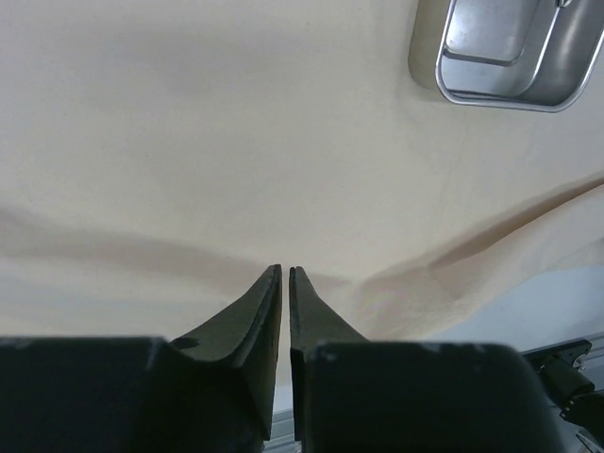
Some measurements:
(1) Please tell me the depth of the cloth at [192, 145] as seen from the camera. I need it in centimetres. Return JSON.
Solution: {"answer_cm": 26.8}
(2) Should you shift left or right to be lined up with the cloth? Return JSON.
Solution: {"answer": "left"}
